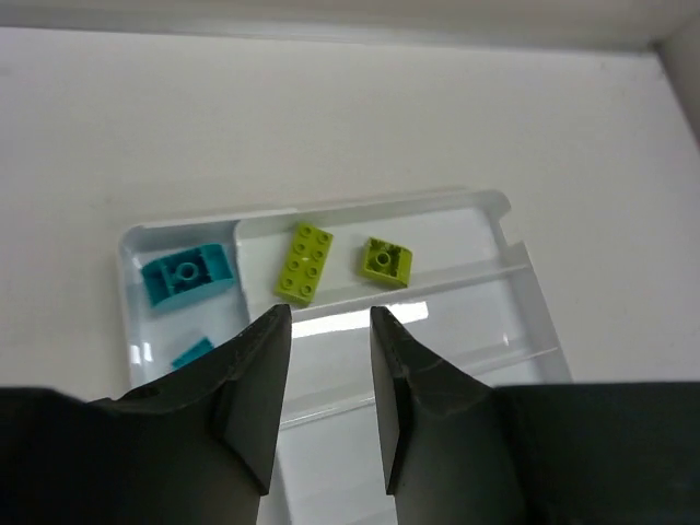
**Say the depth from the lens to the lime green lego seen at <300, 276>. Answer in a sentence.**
The distance from the camera to the lime green lego seen at <300, 276> is 34.8 centimeters.

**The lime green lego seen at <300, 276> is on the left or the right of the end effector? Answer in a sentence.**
Relative to the end effector, the lime green lego seen at <300, 276> falls on the left.

